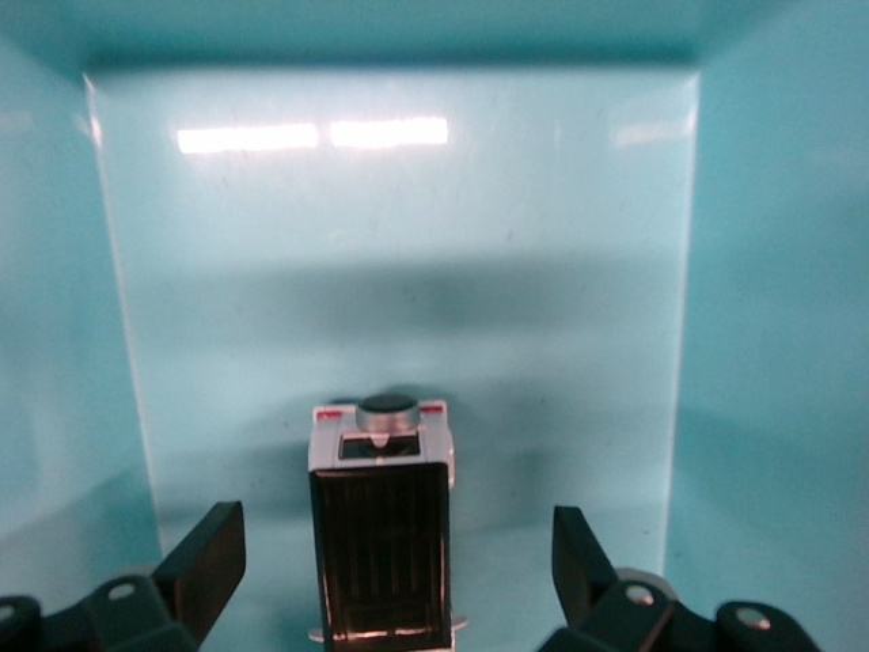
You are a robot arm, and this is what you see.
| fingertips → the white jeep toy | 9 mm |
